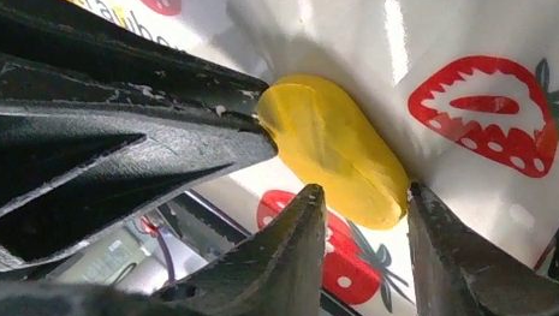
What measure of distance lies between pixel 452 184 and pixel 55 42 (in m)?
0.11

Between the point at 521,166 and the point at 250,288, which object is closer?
the point at 250,288

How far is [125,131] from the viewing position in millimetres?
142

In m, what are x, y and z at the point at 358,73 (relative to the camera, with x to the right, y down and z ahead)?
(0.020, -0.021, 0.127)

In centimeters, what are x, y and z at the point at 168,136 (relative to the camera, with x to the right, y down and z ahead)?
(-2.9, -0.6, 14.5)

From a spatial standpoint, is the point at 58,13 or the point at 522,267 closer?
the point at 522,267

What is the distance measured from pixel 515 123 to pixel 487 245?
2.6cm

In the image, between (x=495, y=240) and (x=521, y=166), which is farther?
(x=495, y=240)

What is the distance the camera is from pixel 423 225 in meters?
0.10

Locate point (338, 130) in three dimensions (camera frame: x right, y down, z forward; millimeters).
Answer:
(16, -7, 133)

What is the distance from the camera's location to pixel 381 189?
0.447 feet

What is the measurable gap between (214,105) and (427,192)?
0.235 feet

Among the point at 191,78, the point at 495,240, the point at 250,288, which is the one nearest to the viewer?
the point at 250,288

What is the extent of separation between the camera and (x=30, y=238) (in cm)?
16.3

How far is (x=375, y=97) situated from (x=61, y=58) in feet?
0.29

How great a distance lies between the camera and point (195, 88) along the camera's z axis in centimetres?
15.9

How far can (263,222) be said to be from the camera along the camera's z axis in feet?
0.87

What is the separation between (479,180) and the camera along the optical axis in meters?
0.12

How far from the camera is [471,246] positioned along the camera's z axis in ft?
0.30

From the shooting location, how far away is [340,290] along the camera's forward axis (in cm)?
24.2

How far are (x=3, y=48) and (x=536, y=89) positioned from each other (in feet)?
0.45

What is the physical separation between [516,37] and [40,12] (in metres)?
0.12

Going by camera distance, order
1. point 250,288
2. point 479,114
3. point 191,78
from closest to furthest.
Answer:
1. point 250,288
2. point 479,114
3. point 191,78
